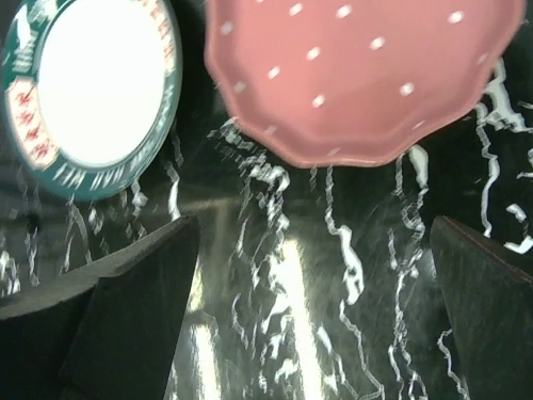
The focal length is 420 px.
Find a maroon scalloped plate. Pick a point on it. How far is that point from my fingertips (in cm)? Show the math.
Where the fingertips would meet: at (313, 226), depth ≈ 14.9 cm
Maroon scalloped plate: at (368, 30), depth ≈ 24.6 cm
Forward = object depth − fingertip depth = 24.6 − 14.9 = 9.7 cm
Right of the fingertips ≈ 3.1 cm
Down from the fingertips ≈ -10.3 cm
Straight-line distance = √(forward² + right² + down²) = √(9.7² + 3.1² + (-10.3)²) = 14.5 cm
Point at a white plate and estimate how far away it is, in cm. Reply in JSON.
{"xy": [92, 72], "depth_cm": 36.0}
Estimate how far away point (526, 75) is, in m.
0.246
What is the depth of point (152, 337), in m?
0.107
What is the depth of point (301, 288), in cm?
30.2
